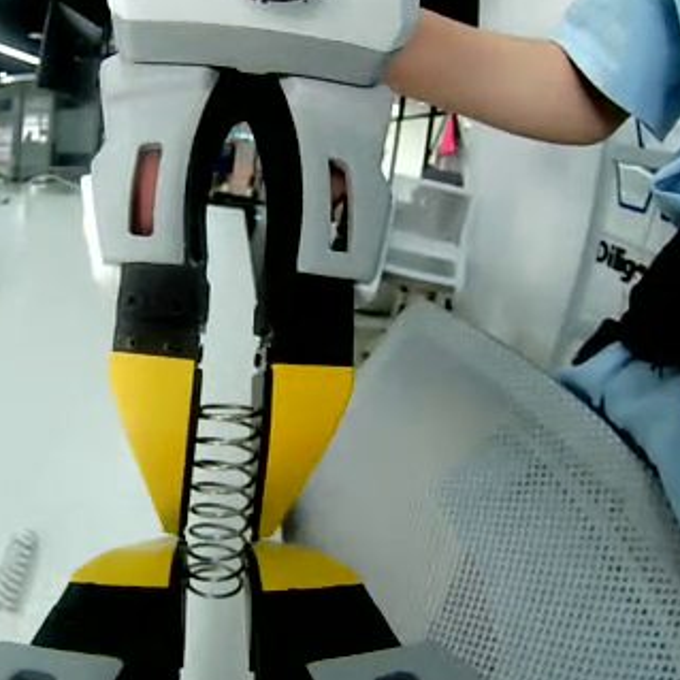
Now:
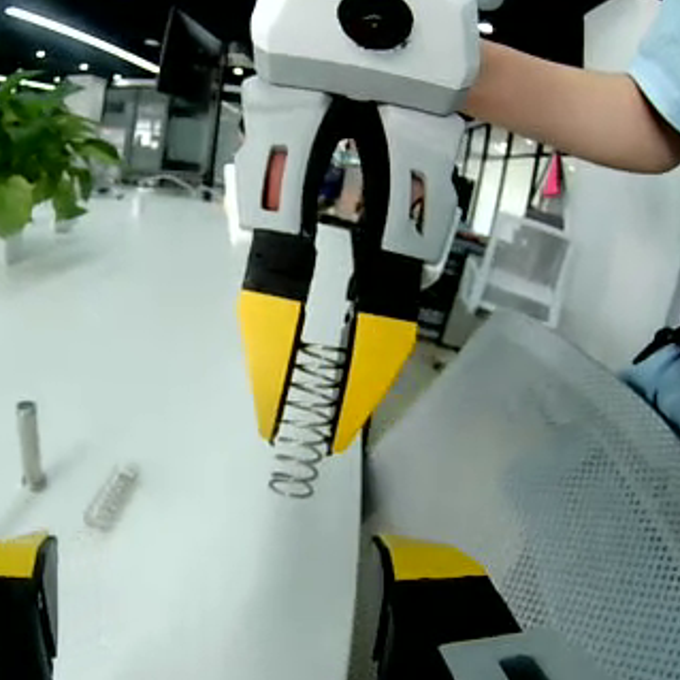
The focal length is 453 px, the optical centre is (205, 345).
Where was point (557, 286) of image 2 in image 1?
[461, 242]
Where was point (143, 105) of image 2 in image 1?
[30, 100]
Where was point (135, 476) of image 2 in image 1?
[34, 543]
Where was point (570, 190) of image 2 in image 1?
[467, 147]
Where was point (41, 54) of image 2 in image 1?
out of view
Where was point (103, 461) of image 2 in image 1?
[1, 528]
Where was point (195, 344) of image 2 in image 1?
[86, 366]
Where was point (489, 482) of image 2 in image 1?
[420, 502]
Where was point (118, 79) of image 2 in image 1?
[3, 76]
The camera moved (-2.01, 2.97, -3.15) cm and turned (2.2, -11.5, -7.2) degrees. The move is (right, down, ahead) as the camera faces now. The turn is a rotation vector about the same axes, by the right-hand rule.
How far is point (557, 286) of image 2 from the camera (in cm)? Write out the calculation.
In image 1: (461, 242)
Lens distortion: too large to triangulate
Depth ≈ 168.7 cm
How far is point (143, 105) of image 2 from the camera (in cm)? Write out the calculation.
In image 1: (30, 100)
Lens distortion: too large to triangulate
Depth ≈ 584.4 cm
